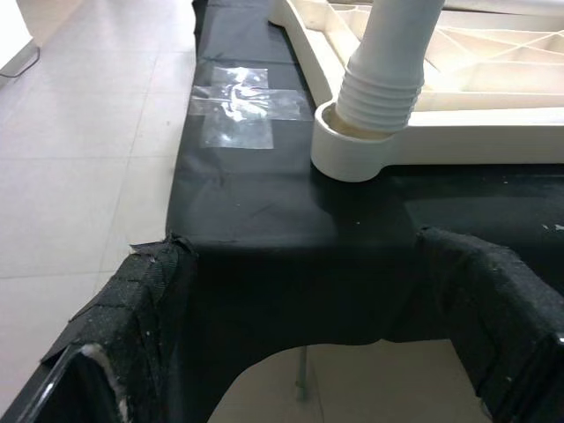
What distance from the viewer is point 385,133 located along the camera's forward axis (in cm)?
21.7

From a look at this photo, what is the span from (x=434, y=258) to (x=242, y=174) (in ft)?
0.554

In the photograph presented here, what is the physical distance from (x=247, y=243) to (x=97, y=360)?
14.5cm

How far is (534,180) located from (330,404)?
27.51 inches

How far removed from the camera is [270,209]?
223 mm

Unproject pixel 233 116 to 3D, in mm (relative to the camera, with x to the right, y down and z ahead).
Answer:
(-43, -78, 300)

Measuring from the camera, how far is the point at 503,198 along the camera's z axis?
0.815 feet

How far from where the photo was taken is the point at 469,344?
7.9 cm

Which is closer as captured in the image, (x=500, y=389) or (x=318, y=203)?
(x=500, y=389)

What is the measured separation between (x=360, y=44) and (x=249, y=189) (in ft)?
0.354

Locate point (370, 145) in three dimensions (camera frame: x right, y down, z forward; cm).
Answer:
(5.2, -3.9, 22.0)

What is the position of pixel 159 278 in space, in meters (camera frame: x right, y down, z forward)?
(-0.027, 0.015, 0.078)

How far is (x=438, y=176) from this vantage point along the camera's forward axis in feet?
0.849

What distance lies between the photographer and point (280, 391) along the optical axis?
80.0 centimetres

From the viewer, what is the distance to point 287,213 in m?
0.221

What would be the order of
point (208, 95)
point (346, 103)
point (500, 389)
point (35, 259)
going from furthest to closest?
point (35, 259) > point (208, 95) > point (346, 103) > point (500, 389)

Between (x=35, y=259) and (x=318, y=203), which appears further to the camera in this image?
(x=35, y=259)

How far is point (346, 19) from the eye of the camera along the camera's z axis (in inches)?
16.25

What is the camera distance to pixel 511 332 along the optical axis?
6.6 cm

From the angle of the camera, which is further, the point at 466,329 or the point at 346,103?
the point at 346,103

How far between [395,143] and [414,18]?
80mm

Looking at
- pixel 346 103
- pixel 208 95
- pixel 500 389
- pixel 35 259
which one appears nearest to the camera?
pixel 500 389
